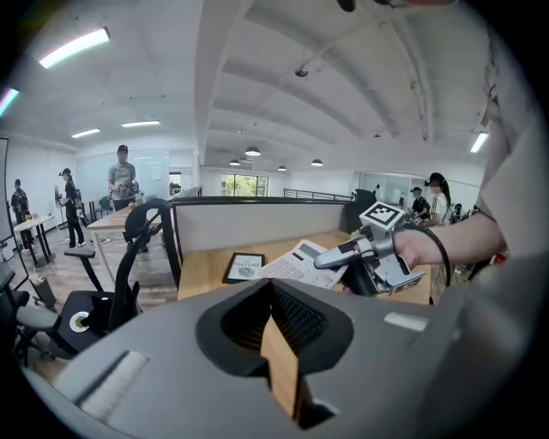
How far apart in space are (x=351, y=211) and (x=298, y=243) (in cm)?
74.4

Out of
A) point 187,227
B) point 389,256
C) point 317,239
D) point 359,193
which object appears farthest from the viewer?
point 359,193

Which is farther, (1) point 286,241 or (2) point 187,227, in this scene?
(1) point 286,241

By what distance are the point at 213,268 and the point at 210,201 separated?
0.328 metres

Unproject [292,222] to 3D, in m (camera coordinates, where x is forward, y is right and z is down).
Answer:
(0.865, 0.136, 0.015)

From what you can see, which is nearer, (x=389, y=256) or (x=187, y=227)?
(x=389, y=256)

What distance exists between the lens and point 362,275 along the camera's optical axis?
18.9 cm

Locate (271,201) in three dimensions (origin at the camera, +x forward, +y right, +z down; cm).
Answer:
(75.7, -0.8, -10.9)

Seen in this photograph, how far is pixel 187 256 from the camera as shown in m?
0.545

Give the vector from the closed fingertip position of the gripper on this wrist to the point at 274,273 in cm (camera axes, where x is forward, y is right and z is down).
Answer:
(12.5, -0.4, 4.7)

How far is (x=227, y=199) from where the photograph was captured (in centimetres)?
66.5

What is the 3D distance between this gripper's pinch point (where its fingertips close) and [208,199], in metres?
0.636

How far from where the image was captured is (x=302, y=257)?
10.12 inches

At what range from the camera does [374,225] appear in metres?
0.188

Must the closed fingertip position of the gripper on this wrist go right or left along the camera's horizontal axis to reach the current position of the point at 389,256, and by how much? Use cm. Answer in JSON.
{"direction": "right", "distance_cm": 17.7}

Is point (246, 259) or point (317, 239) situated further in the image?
point (317, 239)

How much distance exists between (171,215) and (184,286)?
13.99 inches

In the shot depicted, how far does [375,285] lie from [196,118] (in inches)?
110.73

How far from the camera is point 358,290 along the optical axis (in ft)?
0.619

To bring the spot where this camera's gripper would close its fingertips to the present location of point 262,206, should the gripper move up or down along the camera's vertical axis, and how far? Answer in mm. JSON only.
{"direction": "up", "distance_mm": 134}

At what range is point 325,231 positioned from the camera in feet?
3.497

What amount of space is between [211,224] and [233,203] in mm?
157

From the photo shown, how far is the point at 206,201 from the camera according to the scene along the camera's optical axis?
1.950 ft

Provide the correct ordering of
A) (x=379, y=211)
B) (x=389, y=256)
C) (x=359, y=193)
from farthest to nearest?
(x=359, y=193)
(x=379, y=211)
(x=389, y=256)

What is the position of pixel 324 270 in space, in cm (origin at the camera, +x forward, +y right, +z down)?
(21.5, 9.4, 9.1)

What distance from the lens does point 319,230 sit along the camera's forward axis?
1023mm

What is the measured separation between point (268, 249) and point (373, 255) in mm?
565
